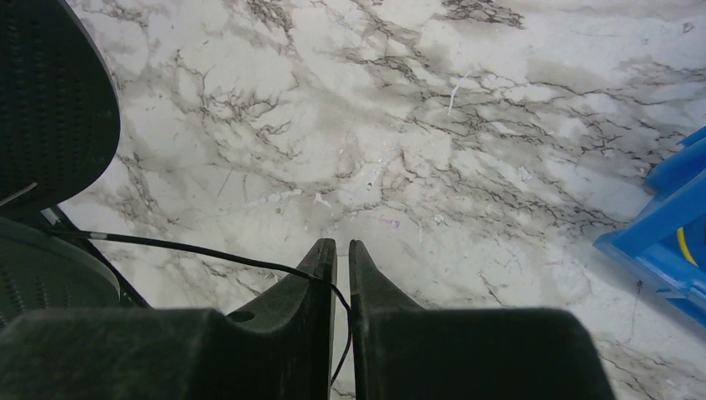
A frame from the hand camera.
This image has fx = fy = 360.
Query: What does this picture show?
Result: A black gripper is over a white and grey marble-patterned surface, with a thin black cable across it, dark rounded objects with rows of small dots on the left, and a blue object with a bit of yellow on the right.
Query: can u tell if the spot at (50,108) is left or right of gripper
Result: In this image, the spot at (50,108) sits on the gripper's left.
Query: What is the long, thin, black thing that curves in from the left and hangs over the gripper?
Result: It is a black cable.
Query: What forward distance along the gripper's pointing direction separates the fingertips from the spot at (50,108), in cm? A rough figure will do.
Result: The fingertips would draw level with the spot at (50,108) after a forward move of 1 cm.
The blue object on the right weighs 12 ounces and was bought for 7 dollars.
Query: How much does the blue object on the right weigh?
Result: It weighs 12 ounces.
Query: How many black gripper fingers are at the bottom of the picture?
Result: Two
